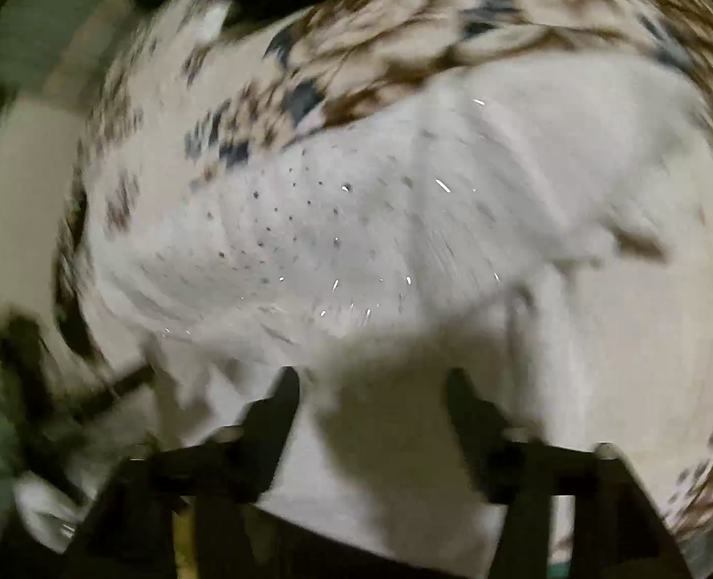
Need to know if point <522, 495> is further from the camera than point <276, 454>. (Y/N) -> N
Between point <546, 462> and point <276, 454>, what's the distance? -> 7.1 centimetres
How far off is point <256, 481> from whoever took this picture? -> 6.3 centimetres
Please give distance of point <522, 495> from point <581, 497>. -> 2.4 centimetres
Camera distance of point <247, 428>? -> 7.6 centimetres
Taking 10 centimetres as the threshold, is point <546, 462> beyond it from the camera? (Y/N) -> N
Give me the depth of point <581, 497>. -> 4.9 centimetres
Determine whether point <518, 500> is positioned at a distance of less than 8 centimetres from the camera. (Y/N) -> Y
